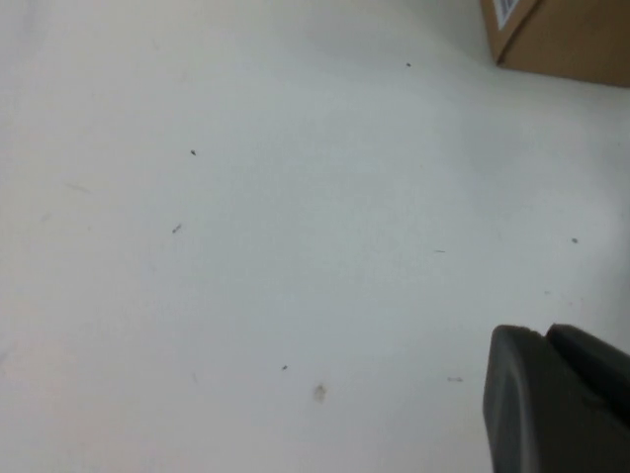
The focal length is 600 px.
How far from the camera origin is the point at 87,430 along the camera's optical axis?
28.0cm

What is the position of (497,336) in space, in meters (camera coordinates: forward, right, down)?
(0.108, 0.033, 0.018)

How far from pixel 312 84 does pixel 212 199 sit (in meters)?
0.11

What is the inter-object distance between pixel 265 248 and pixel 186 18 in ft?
0.57

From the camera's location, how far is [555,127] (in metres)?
0.43

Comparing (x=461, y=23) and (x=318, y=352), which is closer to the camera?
(x=318, y=352)

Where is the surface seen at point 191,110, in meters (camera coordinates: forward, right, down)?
(0.374, -0.076, -0.078)

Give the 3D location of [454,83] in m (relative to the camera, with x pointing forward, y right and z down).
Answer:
(0.430, 0.098, -0.108)

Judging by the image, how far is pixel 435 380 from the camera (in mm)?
326

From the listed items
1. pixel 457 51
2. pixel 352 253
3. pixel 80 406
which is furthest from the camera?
pixel 457 51

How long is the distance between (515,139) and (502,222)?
7.0cm

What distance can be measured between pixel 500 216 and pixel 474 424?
0.14 meters

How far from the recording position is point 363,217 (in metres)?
0.36

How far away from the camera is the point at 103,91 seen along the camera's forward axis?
36.6cm

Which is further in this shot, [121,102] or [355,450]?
[121,102]

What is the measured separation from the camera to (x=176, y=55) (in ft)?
1.28

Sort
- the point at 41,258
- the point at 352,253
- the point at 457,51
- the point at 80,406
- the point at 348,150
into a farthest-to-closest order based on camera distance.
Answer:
the point at 457,51, the point at 348,150, the point at 352,253, the point at 41,258, the point at 80,406

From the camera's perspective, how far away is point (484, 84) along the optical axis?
435 millimetres

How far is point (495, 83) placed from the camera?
1.436 ft

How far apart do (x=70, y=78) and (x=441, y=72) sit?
24.7 centimetres

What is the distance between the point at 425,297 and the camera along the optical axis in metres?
0.35

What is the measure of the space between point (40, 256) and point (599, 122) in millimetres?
383

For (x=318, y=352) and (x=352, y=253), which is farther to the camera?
(x=352, y=253)
